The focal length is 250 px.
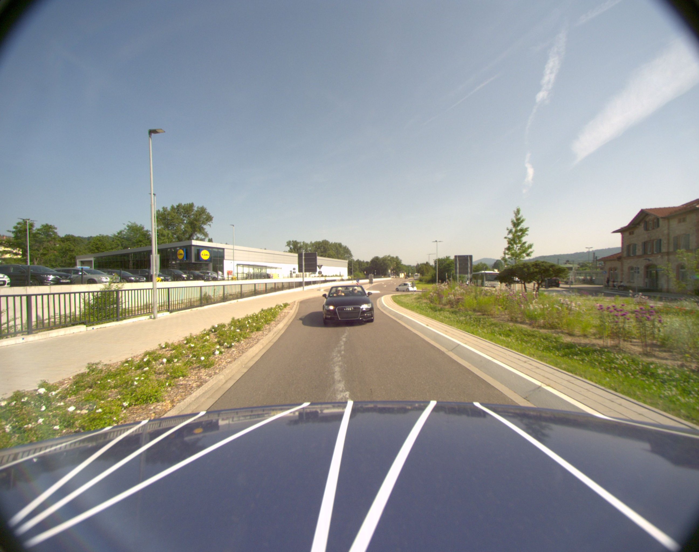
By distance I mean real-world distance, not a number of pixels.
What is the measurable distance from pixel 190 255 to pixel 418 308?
4252 cm

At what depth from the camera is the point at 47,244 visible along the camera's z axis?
60.4 m

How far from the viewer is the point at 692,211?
81.3 ft

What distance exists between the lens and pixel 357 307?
28.0ft

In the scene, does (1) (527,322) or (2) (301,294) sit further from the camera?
(2) (301,294)

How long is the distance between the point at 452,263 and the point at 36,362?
194 ft

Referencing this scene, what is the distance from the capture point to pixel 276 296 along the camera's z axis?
2352cm

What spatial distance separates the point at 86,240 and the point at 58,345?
91487 mm

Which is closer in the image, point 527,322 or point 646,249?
point 527,322

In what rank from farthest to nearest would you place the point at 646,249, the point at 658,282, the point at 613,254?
the point at 613,254 > the point at 646,249 > the point at 658,282

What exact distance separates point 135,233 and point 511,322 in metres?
96.3

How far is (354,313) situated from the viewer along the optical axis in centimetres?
795

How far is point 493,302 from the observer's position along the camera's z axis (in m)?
9.43

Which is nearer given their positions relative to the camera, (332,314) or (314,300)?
(332,314)

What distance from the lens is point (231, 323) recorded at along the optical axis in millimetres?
9185

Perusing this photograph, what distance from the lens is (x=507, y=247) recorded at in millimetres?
19297

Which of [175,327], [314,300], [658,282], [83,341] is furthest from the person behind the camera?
[658,282]

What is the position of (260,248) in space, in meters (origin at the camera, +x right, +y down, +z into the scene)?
(-20.80, -6.93, 56.40)

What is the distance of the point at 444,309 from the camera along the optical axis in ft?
40.4

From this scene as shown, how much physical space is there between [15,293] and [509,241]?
1198 inches

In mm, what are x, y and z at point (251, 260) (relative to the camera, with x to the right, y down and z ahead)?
(-22047, -3983, 54647)

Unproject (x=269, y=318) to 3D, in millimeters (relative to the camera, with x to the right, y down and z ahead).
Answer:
(-3351, 1636, 10059)

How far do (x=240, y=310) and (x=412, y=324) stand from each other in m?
10.3
